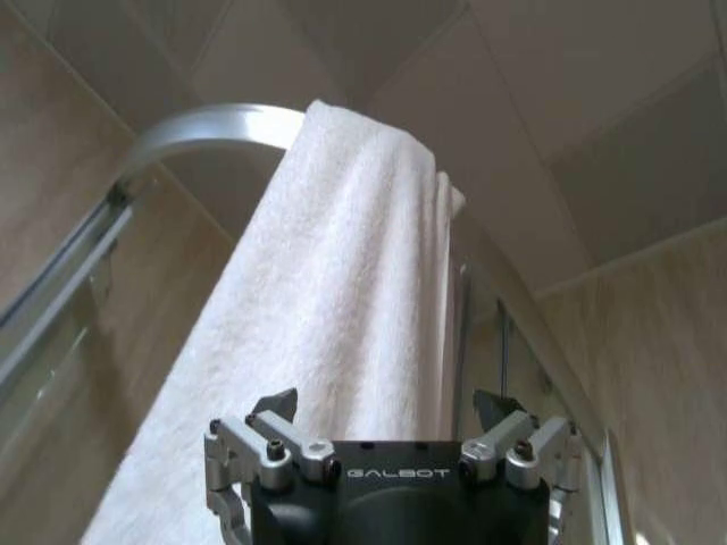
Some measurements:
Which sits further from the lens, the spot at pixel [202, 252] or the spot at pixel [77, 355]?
The spot at pixel [202, 252] is farther.
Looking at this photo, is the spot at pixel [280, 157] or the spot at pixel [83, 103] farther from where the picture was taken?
It would be the spot at pixel [83, 103].
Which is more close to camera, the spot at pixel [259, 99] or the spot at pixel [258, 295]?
Closer: the spot at pixel [258, 295]
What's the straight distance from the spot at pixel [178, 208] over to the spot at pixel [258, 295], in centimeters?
roughly 93.6 centimetres
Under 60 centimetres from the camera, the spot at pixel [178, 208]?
No.
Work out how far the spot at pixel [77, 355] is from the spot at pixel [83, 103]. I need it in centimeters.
Close to 51.3 centimetres.
